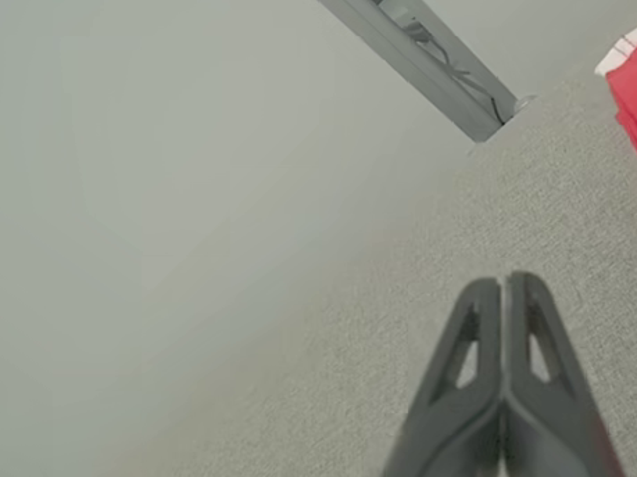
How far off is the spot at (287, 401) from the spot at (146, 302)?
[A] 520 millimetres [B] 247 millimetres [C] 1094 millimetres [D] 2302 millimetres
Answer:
[A]
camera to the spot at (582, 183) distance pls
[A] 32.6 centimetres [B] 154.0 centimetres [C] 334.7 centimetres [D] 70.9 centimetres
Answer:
[A]
